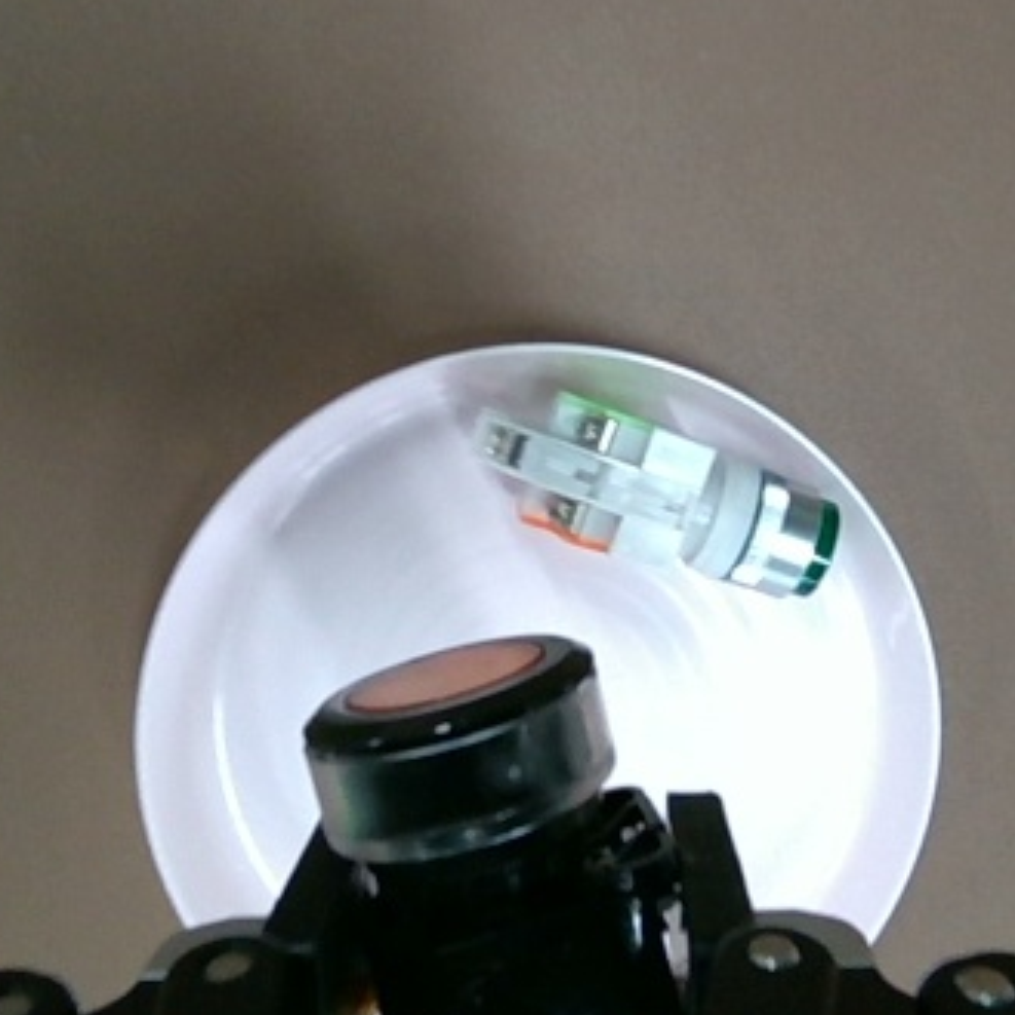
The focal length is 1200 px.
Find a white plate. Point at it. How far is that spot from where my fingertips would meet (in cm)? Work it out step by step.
Where the fingertips would meet: pixel (524, 855), depth ≈ 16.4 cm
White plate: pixel (365, 547), depth ≈ 28.0 cm
Forward = object depth - fingertip depth = 28.0 - 16.4 = 11.6 cm
Right of the fingertips ≈ -4.5 cm
Down from the fingertips ≈ -3.0 cm
Straight-line distance = √(forward² + right² + down²) = √(11.6² + (-4.5)² + (-3.0)²) = 12.8 cm
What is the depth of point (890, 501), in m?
0.293
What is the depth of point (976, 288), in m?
0.290
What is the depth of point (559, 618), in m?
0.287
